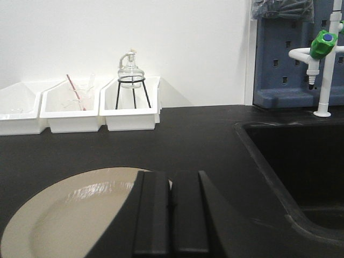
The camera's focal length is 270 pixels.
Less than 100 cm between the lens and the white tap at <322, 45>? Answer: yes
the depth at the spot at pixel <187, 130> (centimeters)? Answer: About 71.8 cm from the camera.
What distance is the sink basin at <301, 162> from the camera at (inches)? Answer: Roughly 29.7 in.
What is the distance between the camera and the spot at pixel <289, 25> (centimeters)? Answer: Close to 81.2 cm.
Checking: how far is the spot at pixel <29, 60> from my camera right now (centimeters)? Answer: I'd say 88.3 cm.
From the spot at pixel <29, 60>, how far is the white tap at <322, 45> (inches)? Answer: approx 33.2 in
